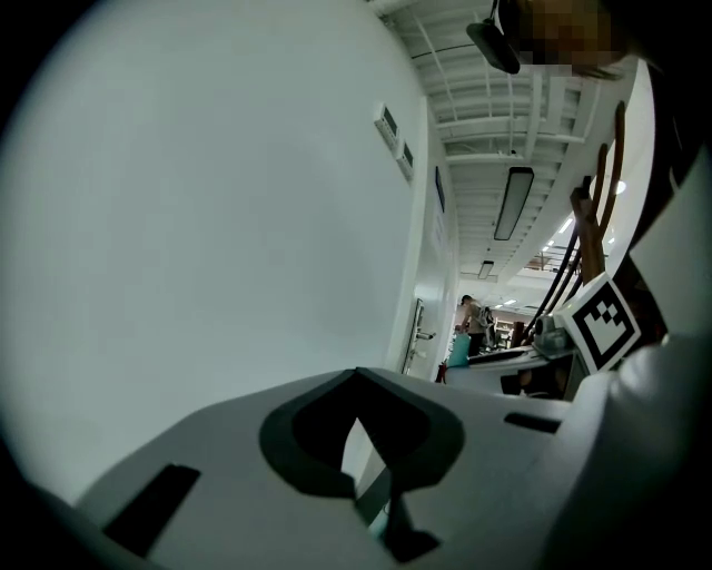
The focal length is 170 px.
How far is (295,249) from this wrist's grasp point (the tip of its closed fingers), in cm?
13.4

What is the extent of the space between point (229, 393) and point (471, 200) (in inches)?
99.26

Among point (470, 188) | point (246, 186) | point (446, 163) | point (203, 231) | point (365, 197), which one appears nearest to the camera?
point (203, 231)

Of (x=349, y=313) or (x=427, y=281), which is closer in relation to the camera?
(x=349, y=313)

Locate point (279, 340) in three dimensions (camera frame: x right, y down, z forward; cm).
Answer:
(-8.3, 6.0, 16.8)

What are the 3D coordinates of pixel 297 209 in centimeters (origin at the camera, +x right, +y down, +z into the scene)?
(-6.4, -8.2, 16.9)

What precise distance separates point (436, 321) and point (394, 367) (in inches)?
31.79

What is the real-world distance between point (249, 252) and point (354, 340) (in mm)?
221

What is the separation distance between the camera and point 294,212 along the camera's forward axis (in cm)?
16.6

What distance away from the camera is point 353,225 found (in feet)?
0.820

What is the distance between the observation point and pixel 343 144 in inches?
8.15

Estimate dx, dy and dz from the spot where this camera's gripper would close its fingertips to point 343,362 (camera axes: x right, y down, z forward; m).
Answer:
(-0.030, 0.077, 0.158)

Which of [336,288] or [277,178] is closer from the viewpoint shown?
[277,178]

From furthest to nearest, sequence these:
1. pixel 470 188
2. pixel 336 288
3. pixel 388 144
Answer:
pixel 470 188
pixel 388 144
pixel 336 288

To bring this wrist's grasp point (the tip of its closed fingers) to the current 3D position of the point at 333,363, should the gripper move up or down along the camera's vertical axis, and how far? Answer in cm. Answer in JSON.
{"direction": "down", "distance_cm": 6.9}

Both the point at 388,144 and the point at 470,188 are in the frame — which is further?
the point at 470,188

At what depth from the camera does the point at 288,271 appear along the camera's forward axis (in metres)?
0.171

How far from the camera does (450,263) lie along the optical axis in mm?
1436

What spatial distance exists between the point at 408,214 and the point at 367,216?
0.732 feet

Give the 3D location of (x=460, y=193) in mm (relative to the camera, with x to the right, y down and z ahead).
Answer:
(1247, -1106, 1678)

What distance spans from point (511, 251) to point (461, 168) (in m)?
2.186

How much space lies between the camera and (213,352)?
112 millimetres

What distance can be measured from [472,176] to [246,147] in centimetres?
208.5

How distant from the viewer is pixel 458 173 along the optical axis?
1.397m

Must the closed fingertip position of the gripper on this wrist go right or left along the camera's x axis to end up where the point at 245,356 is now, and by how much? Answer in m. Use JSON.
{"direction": "left", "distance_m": 0.114}

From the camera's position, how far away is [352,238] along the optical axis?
0.828ft

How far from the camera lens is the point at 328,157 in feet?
0.626
